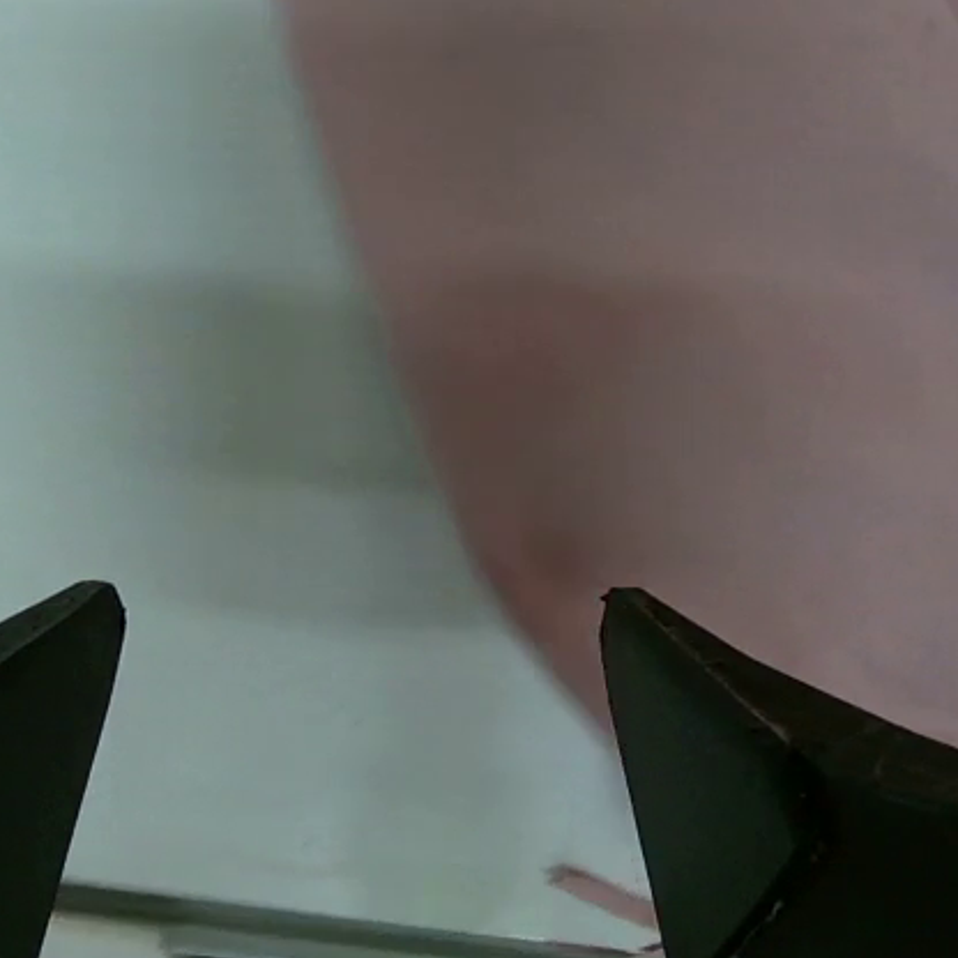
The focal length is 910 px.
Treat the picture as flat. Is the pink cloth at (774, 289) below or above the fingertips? above
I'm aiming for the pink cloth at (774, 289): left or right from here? right
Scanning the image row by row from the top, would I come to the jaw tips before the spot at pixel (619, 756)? yes
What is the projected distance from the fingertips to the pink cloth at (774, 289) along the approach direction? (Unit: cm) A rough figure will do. 7
